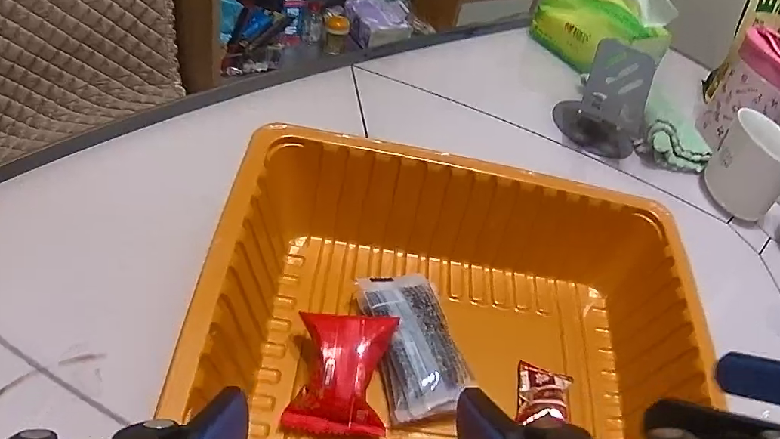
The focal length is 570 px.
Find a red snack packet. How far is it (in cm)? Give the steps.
Pixel: (332, 405)
Opposite edges: (331, 434), (346, 315)
Apparent size = √((346 - 331)² + (434 - 315)²) = 120 px
True size ≈ 6.0 cm
Depth = focal length × true size / apparent size = 570 × 6.0 / 120 = 28.5 cm
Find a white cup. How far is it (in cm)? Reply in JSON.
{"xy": [756, 159], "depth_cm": 40.8}
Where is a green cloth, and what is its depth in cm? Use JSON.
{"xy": [672, 139], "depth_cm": 47.3}
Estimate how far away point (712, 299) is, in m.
0.388
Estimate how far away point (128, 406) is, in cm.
27.4
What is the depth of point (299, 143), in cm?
32.8
